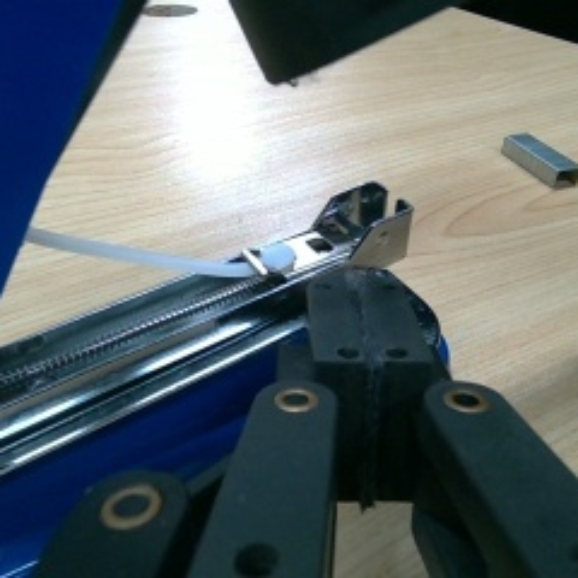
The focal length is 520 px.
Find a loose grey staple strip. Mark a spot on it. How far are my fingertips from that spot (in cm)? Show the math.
Where the fingertips would meet: pixel (341, 323), depth: about 11.4 cm
Loose grey staple strip: pixel (543, 157), depth: about 21.8 cm
Ahead = object depth - fingertip depth = 21.8 - 11.4 = 10.4 cm
Right of the fingertips: about 9.4 cm
Down from the fingertips: about -6.3 cm
Straight-line distance = sqrt(ahead^2 + right^2 + down^2) = sqrt(10.4^2 + 9.4^2 + (-6.3)^2) = 15.4 cm
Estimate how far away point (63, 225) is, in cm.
18.4
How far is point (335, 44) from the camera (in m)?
0.066
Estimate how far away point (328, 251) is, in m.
0.107
